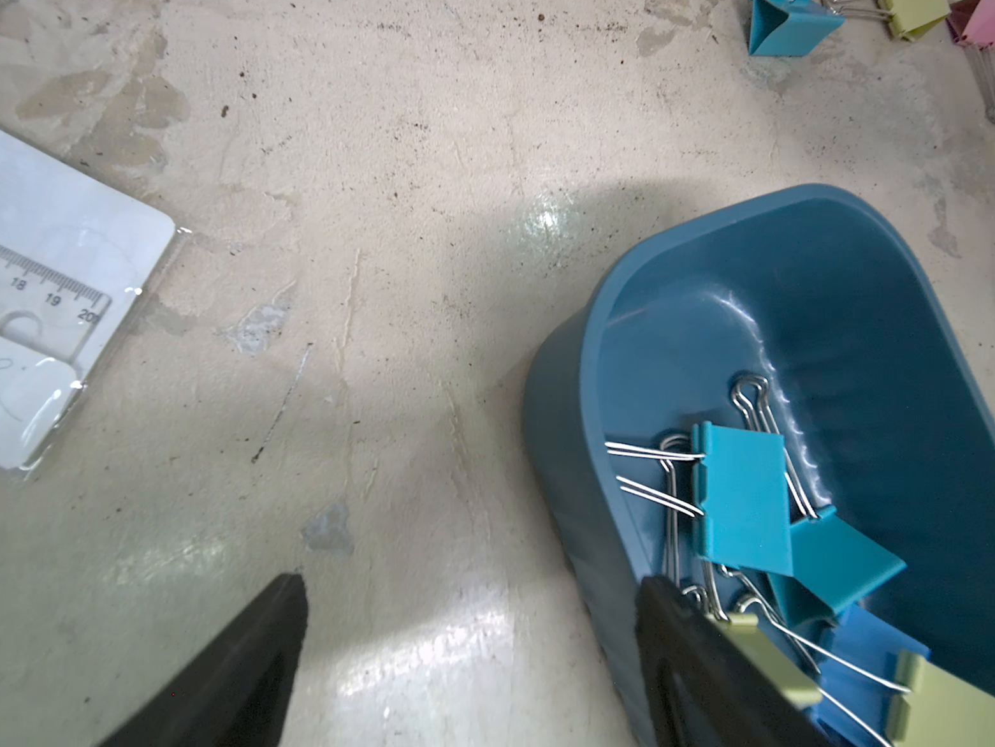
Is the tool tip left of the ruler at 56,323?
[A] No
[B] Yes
[A] No
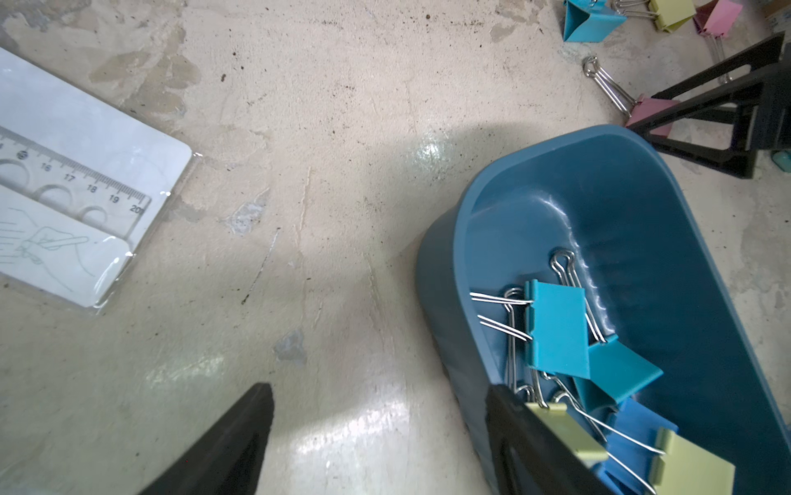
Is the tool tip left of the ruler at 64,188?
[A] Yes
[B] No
[B] No
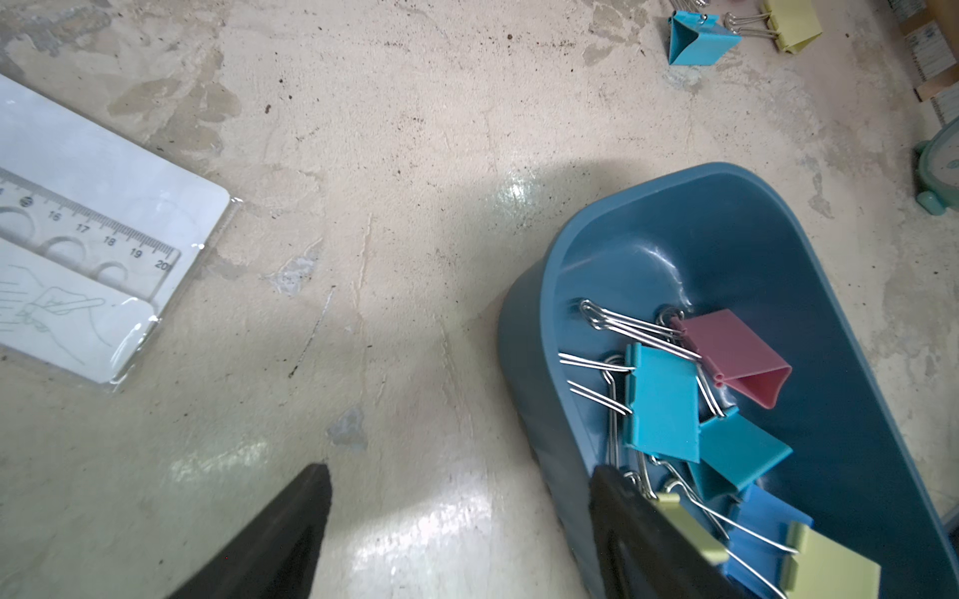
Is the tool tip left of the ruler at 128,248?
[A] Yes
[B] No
[B] No
